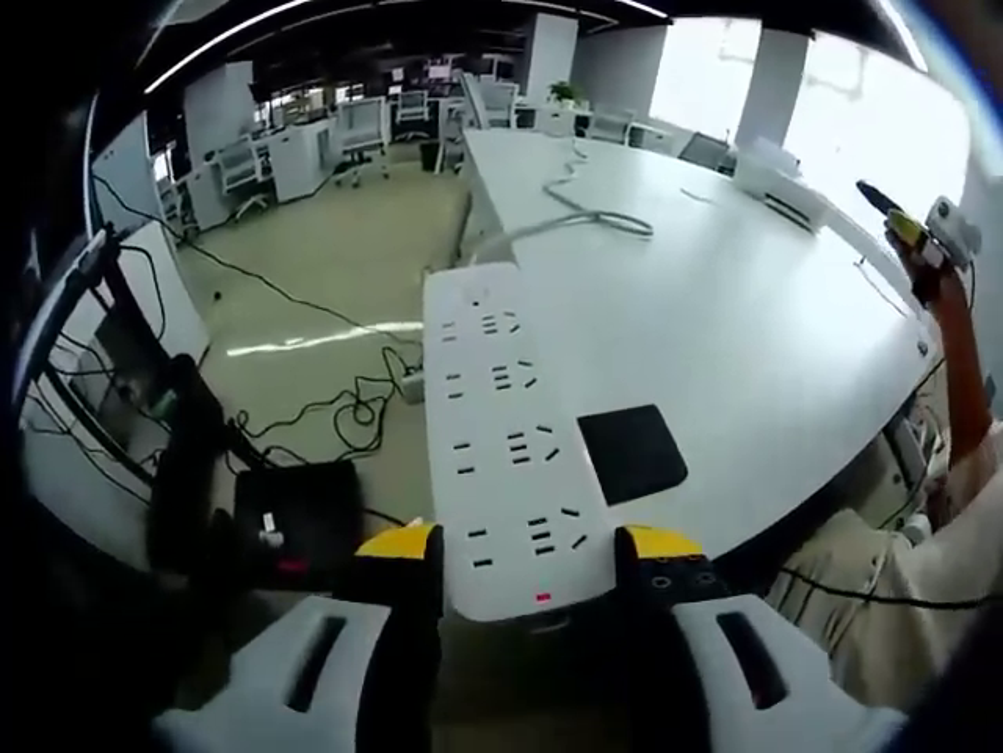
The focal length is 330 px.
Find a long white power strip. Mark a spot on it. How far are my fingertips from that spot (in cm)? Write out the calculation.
Where the fingertips would meet: at (516, 503), depth ≈ 12.4 cm
Long white power strip: at (521, 505), depth ≈ 13.2 cm
Ahead = object depth − fingertip depth = 13.2 − 12.4 = 0.8 cm
Right of the fingertips ≈ 0.2 cm
Down from the fingertips ≈ 0.4 cm
Total distance = √(ahead² + right² + down²) = √(0.8² + 0.2² + 0.4²) = 0.9 cm
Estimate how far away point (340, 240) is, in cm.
178.4
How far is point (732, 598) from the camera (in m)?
0.055
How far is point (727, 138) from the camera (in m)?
2.302
